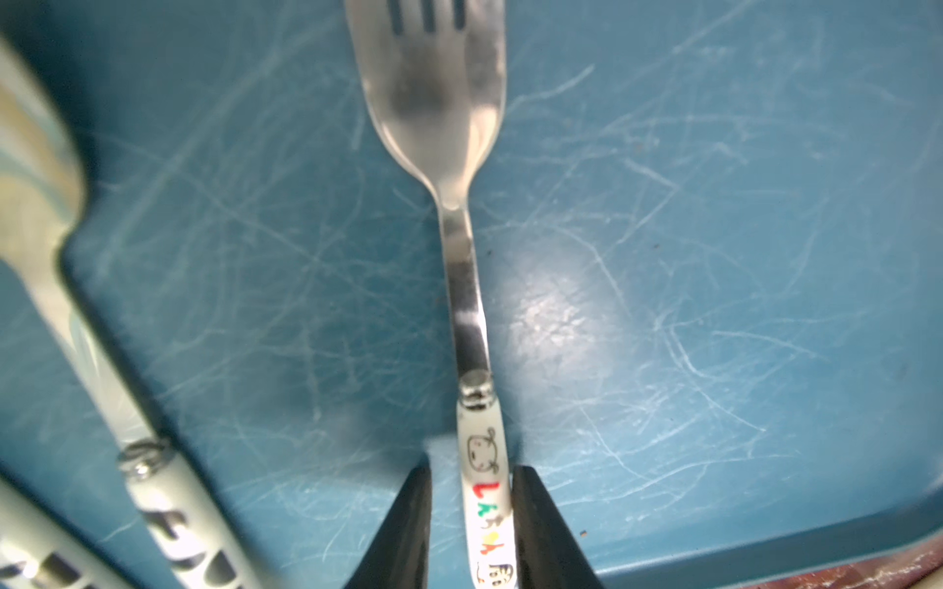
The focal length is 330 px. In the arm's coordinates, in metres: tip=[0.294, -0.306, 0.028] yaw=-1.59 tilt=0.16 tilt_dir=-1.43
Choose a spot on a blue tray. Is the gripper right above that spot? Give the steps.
Blue tray: at (708, 203)
Where the gripper would land: (471, 480)
Error right in the image ≈ 0.054 m
Error up in the image ≈ 0.072 m
Image right, in the arm's axes = (cos(yaw), sin(yaw)) = (cos(-1.59), sin(-1.59)) = (-0.019, -1.000)
Image up, in the arm's axes = (-sin(yaw), cos(yaw)) = (1.000, -0.019)
Move = error right × image right + error up × image up = 0.054 × (-0.019, -1.000) + 0.072 × (1.000, -0.019) = (0.071, -0.055) m
Target = tip + move = (0.294, -0.306) + (0.071, -0.055) = (0.365, -0.361) m
Distance to move = √(0.071² + (-0.055)²) = 0.090 m
Lined up (within 0.02 m)? 0.090 ≥ 0.02, so no
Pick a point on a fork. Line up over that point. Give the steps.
Fork: at (427, 45)
Where the gripper would land: (471, 480)
Error right in the image ≈ -0.007 m
Error up in the image ≈ 0.098 m
Image right, in the arm's axes = (cos(yaw), sin(yaw)) = (cos(-1.59), sin(-1.59)) = (-0.019, -1.000)
Image up, in the arm's axes = (-sin(yaw), cos(yaw)) = (1.000, -0.019)
Move = error right × image right + error up × image up = -0.007 × (-0.019, -1.000) + 0.098 × (1.000, -0.019) = (0.098, 0.005) m
Target = tip + move = (0.294, -0.306) + (0.098, 0.005) = (0.392, -0.301) m
Distance to move = √(0.098² + 0.005²) = 0.098 m
Lined up to begin with (within 0.02 m)? 0.098 ≥ 0.02, so no
